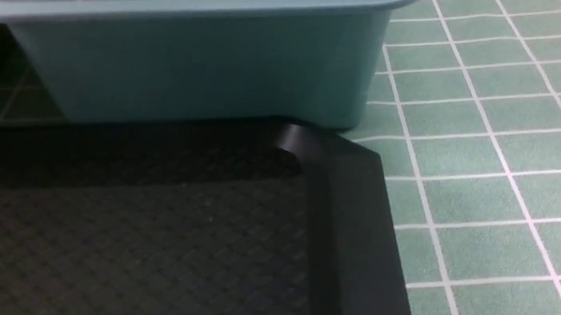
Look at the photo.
If I'm looking through this camera, how far away is point (358, 63) in mm?
361 millimetres
Could you tell me how far apart point (326, 313) and point (418, 125) really are in mm?
145 millimetres
Is point (362, 239) further back in the scene than point (418, 125)?
no
